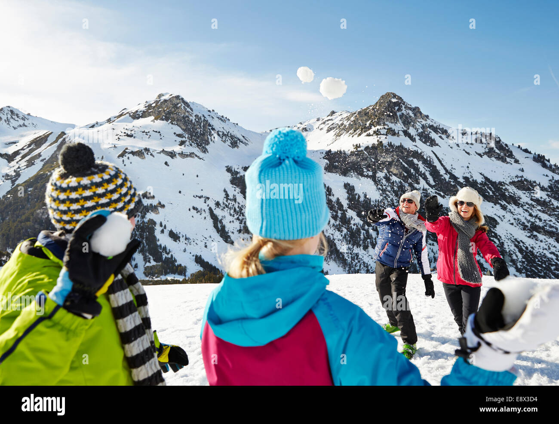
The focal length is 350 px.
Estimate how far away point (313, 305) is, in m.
0.71
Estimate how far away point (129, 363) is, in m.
0.89
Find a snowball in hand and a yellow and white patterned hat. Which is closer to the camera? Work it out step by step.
Snowball in hand: pixel (112, 235), depth ~ 76.9 cm
Yellow and white patterned hat: pixel (87, 188), depth ~ 91.1 cm
Comparison: 76.9 < 91.1
Answer: snowball in hand
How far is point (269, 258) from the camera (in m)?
0.77
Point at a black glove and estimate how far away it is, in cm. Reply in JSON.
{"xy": [90, 268], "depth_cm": 75.9}
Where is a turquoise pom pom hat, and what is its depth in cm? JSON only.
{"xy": [285, 189], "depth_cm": 80.1}
